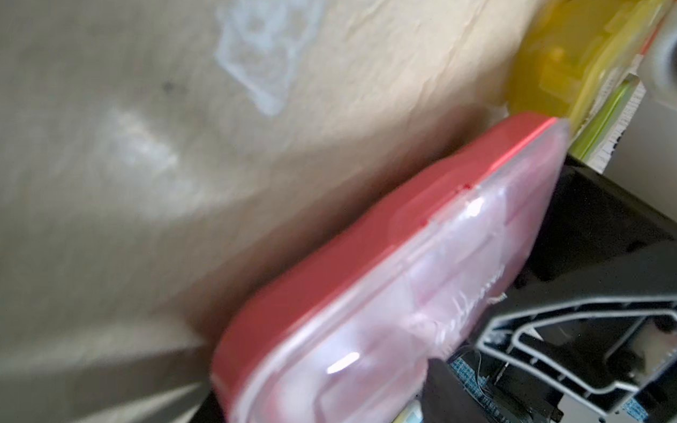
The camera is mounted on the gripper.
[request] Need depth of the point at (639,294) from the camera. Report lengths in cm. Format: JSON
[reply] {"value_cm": 12.6}
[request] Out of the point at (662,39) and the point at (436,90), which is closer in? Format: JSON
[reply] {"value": "point at (436,90)"}
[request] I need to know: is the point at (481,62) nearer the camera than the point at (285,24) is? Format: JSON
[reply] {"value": false}
